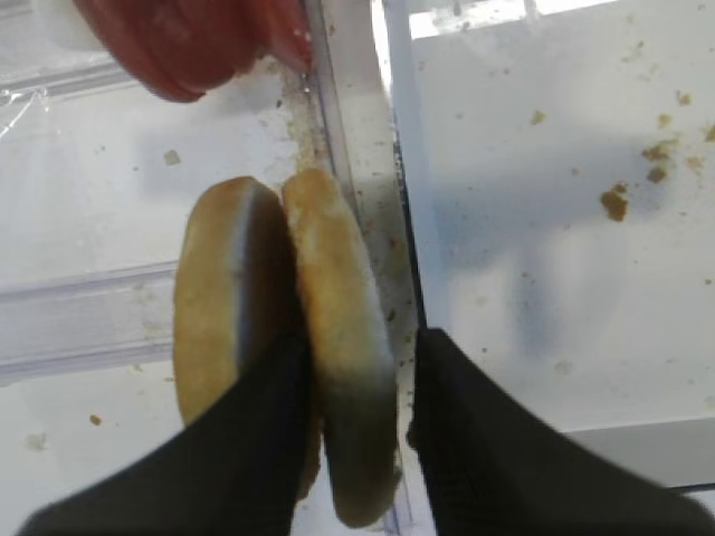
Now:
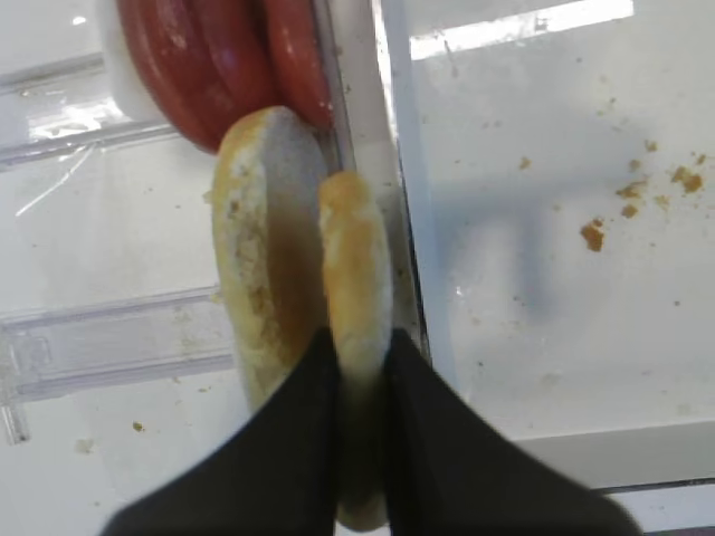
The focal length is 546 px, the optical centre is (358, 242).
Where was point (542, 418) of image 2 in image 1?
[551, 409]
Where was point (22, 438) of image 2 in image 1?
out of view
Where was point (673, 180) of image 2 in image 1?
[707, 139]
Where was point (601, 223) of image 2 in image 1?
[624, 189]
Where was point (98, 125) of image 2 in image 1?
[38, 71]
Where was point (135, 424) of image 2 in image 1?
[93, 418]
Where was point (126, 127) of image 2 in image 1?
[70, 74]
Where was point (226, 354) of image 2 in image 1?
hidden
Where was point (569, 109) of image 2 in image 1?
[591, 54]
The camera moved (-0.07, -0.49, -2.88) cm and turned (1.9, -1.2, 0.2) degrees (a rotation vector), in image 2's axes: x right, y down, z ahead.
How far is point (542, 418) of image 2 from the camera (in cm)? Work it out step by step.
Same point in image 1: (551, 409)
Lens distortion: small
With the camera's turn undone = (551, 409) rotated by (-1.9, 1.2, -0.2) degrees = (567, 430)
Parallax in x = 567 - 542 = 25 px
Pixels from centre = 567 - 358 = 209 px
Depth = (focal length * move right - pixels from centre * move ahead) / parallax = (546 * (-0.07) - 209 * (-2.88)) / 25 = (-38.22 - (-601.92)) / 25 = 563.7 / 25 = 22.5 cm
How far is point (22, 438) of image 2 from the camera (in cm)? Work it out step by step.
Same point in image 1: out of view, so can't triangulate
Depth by eye ~ 25.5 cm
